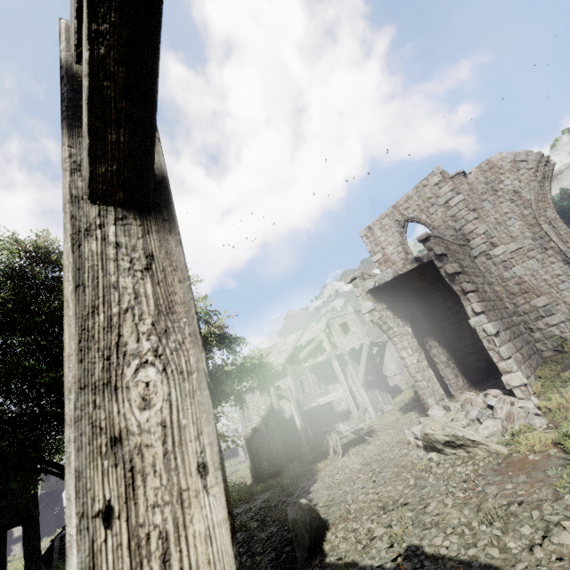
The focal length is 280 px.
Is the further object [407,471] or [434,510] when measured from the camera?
[407,471]

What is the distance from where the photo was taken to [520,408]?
323 inches

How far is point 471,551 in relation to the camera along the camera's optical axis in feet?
14.5

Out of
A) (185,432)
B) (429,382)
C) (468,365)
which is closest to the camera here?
(185,432)

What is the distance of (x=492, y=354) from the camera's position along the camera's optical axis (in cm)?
956

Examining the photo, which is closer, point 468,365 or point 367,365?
point 468,365

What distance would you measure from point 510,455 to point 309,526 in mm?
4925

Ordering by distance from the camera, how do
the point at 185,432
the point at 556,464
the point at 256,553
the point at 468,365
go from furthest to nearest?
1. the point at 468,365
2. the point at 256,553
3. the point at 556,464
4. the point at 185,432

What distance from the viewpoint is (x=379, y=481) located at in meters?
8.55

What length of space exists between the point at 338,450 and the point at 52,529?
171ft

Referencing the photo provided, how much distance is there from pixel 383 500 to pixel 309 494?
4.26m

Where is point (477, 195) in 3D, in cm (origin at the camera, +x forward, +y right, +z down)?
(1486, 1005, -467)

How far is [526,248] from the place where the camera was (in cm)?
1336

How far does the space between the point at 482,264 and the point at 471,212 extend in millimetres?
2723

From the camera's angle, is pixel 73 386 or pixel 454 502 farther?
pixel 454 502

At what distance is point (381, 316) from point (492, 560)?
28.3 feet

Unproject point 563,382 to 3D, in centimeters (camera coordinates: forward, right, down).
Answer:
(891, 871, 305)

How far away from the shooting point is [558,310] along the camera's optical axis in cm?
1237

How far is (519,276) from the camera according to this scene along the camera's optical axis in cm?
1318

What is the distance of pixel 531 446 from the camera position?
6410 millimetres

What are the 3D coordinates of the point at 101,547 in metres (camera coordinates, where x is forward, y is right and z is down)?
(0.46, -0.30, 0.42)

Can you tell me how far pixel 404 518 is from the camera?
19.5 ft

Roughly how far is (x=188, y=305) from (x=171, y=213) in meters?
0.32
